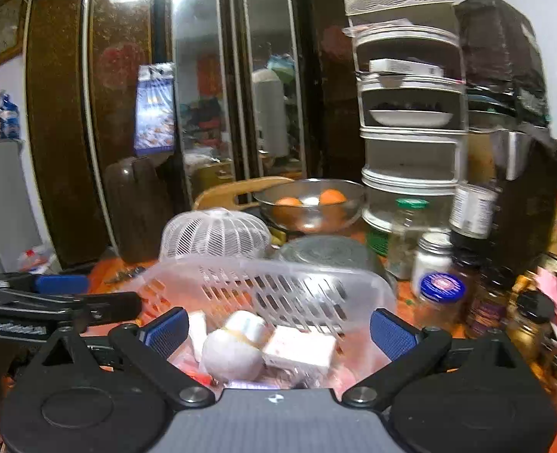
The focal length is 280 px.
Prompt: Quick one: pixel (52, 149) nearer the lens than pixel (243, 244)? (yes/no)
Response: no

Prompt: Let me check the distance from pixel (243, 244) to pixel (205, 119). (in m) Use a full sentence.
Response: The distance separating pixel (243, 244) and pixel (205, 119) is roughly 0.807 m.

Prompt: Give me the range from the camera to pixel (205, 119). (in m) Use a full sentence.
Response: Relative to the camera, pixel (205, 119) sits at a depth of 1.101 m.

Prompt: Distance of pixel (256, 143) from the lens (m)? Use a full sentence.
Response: From the lens, pixel (256, 143) is about 1.205 m away.

Prompt: Estimate depth: pixel (73, 215). (in m) Use a full sentence.
Response: The camera sees pixel (73, 215) at a depth of 1.019 m.

